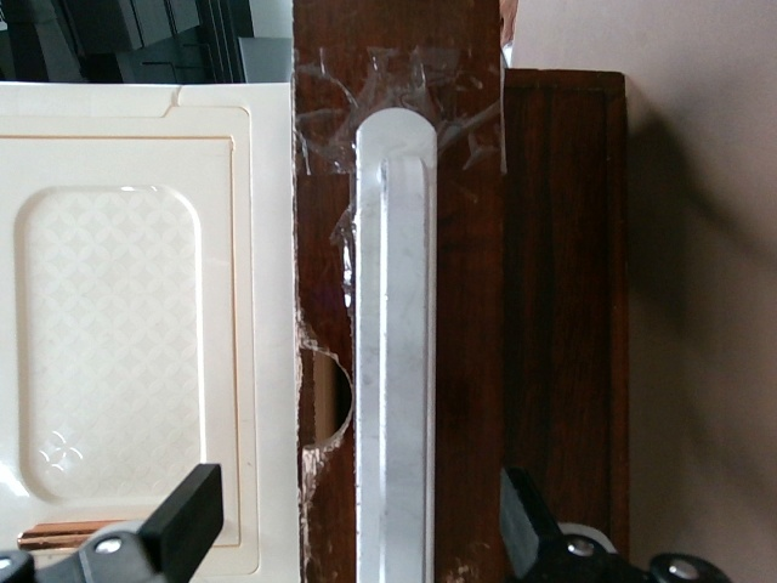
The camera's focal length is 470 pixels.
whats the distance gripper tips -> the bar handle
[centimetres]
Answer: 4.1 cm
